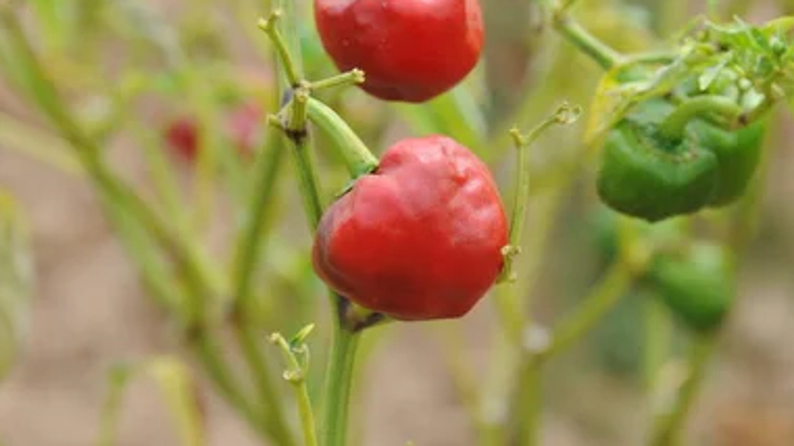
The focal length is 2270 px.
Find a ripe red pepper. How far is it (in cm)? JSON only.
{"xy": [415, 232], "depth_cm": 67.7}
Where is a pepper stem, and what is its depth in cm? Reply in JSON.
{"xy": [697, 111], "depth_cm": 74.2}
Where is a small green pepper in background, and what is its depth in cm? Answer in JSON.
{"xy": [676, 163], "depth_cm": 75.1}
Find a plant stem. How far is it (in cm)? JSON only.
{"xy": [305, 422], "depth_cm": 66.7}
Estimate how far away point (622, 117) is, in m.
0.761
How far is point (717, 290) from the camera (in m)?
1.129
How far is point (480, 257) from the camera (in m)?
0.686
